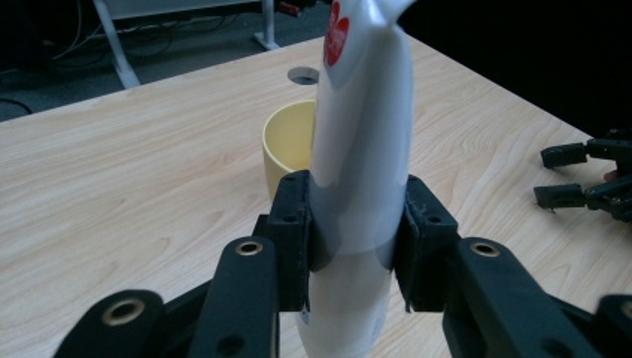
- the surface at (175, 203)–the surface at (9, 142) distance (centimetres): 19.5
- nearer of the surface at (9, 142) and the surface at (351, 188): surface at (351, 188)
- straight-line distance the surface at (170, 224) to the surface at (351, 188) (centimetres): 25.8
- depth of the surface at (5, 139) (centimetres): 33.2
- measured distance the surface at (5, 139) to the surface at (571, 197) (centimetres): 57.1
- how much farther the surface at (571, 197) is than the surface at (161, 287) (centimetres): 6.0
